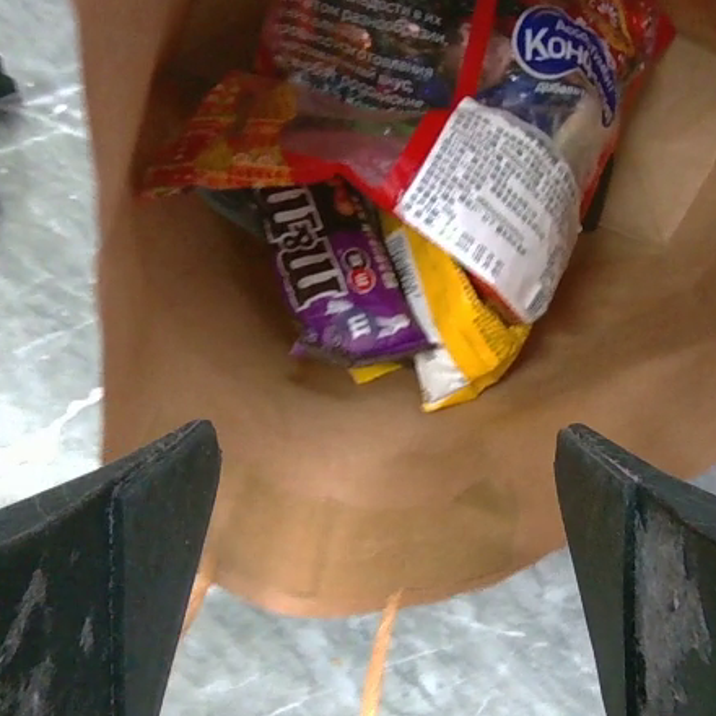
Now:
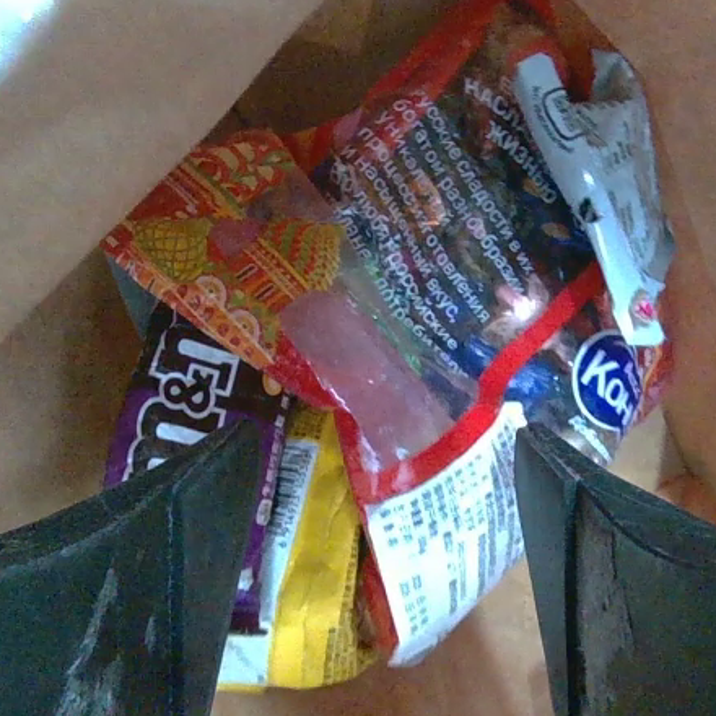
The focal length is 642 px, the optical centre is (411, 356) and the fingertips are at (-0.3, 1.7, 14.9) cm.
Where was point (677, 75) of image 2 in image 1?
out of view
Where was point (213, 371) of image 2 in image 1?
[305, 221]
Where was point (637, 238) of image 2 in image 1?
out of view
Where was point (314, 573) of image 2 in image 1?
[444, 297]
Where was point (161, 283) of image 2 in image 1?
[221, 177]
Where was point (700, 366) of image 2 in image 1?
out of view
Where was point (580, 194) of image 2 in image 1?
out of view
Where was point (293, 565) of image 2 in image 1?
[431, 302]
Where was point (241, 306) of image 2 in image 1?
[258, 155]
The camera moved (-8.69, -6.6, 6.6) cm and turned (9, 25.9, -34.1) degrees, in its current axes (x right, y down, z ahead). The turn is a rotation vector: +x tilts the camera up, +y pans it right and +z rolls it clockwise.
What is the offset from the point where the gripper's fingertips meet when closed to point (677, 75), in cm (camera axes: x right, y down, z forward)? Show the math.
Match in image 1: out of view, so can't triangulate
Estimated depth ≈ 20.9 cm
Right of the camera ≈ 8.8 cm
Down from the camera ≈ -9.3 cm
From the fingertips = (right, down, depth) − fingertips = (8.8, -9.3, 20.9) − (-0.3, 1.7, 14.9) = (9.1, -11.0, 6.0) cm
Between the fingers? no
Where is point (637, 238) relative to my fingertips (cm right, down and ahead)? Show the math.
Match in image 1: out of view, so can't triangulate
Estimated depth ≈ 20.9 cm
Right of the camera = (x − centre x) × depth ÷ focal length = (637 − 411) × 20.9 ÷ 642 = 7.4 cm
Down from the camera = (y − centre y) × depth ÷ focal length = (238 − 356) × 20.9 ÷ 642 = -3.8 cm
From the fingertips = (right, down, depth) − fingertips = (7.4, -3.8, 20.9) − (-0.3, 1.7, 14.9) = (7.7, -5.5, 6.0) cm
Between the fingers? no
